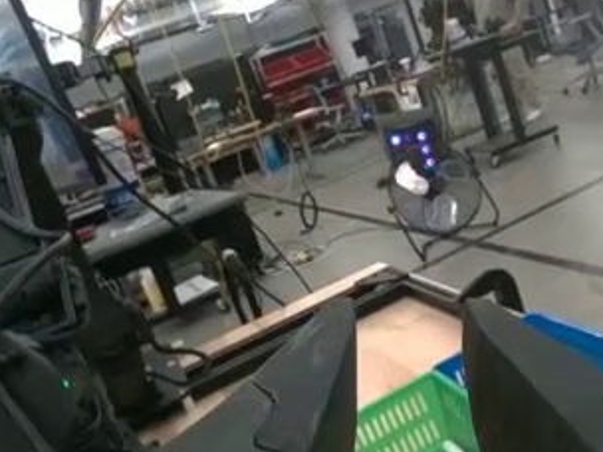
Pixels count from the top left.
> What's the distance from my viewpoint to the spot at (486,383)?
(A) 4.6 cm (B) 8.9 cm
B
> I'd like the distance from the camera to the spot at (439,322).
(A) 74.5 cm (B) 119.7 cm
A
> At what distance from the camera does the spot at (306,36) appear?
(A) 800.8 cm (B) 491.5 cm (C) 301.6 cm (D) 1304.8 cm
B
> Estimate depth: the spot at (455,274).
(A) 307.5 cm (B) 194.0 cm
A
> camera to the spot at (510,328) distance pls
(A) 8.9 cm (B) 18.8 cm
A
